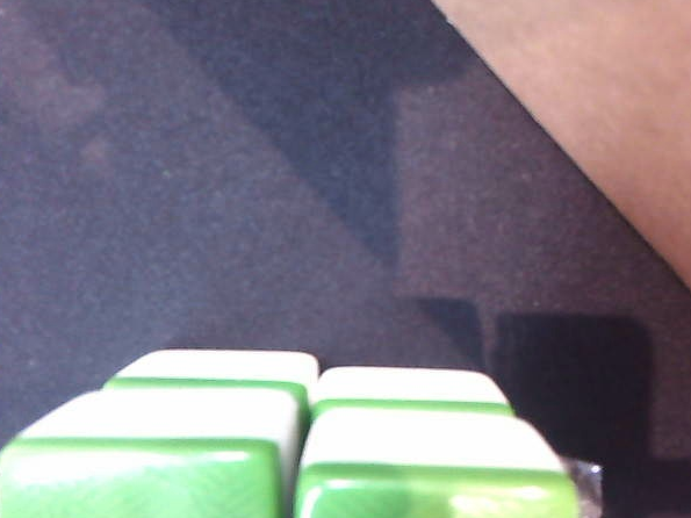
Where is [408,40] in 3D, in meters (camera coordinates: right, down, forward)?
(0.012, -0.041, 0.099)

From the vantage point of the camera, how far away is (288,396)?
8.4 cm

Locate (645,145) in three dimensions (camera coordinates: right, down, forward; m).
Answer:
(0.042, -0.016, 0.072)

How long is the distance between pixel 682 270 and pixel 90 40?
4.70 inches

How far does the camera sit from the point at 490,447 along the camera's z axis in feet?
0.233

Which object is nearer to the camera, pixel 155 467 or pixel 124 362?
pixel 155 467

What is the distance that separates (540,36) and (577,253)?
1.78 inches

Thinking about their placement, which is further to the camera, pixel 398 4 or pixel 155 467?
pixel 398 4

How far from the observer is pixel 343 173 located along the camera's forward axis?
4.04 inches

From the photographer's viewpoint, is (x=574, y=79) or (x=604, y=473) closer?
(x=574, y=79)

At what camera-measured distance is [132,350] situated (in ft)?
0.355

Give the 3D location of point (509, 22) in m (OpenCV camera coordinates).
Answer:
(0.025, -0.036, 0.079)

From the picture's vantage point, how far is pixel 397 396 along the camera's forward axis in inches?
3.48

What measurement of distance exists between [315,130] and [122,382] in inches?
2.20

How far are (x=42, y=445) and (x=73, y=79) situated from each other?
69 mm

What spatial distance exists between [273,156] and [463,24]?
0.139 ft

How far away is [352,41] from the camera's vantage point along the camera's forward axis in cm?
10.0

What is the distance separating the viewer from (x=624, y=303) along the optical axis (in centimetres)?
10.3

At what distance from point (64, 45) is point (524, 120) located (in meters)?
0.089

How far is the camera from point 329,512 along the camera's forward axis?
6.3cm

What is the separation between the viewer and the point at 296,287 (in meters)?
0.105
